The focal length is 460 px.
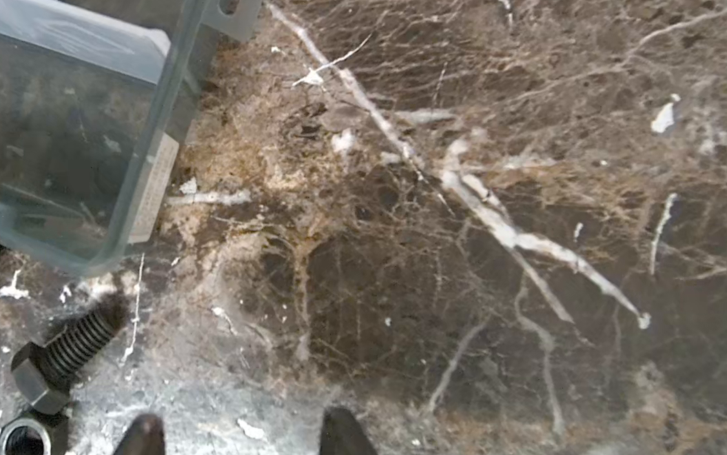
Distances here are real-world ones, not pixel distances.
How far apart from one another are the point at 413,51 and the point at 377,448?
13.6 centimetres

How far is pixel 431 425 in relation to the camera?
181mm

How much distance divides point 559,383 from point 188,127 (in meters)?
0.15

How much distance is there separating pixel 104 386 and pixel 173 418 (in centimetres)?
2.9

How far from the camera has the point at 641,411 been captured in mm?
191

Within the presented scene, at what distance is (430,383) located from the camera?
0.18 metres

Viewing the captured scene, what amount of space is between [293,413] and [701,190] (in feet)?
0.53

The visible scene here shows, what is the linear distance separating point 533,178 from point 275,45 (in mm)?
106

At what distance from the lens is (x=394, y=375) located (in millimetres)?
180

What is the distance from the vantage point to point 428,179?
0.602ft

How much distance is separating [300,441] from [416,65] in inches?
5.38

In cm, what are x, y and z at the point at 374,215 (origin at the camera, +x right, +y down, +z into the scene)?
(0.2, -0.5, 18.0)

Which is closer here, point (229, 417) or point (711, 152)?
point (229, 417)

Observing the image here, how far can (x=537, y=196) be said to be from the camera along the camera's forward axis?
0.19m

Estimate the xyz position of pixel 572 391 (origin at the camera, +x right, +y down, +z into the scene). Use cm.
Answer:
(6.7, 5.1, 18.8)

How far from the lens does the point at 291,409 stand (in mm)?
174

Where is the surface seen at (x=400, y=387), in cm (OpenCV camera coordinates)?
(1.0, 5.2, 18.0)

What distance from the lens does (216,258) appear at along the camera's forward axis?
6.76 inches

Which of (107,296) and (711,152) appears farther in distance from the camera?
(711,152)

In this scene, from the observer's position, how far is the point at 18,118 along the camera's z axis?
160 mm
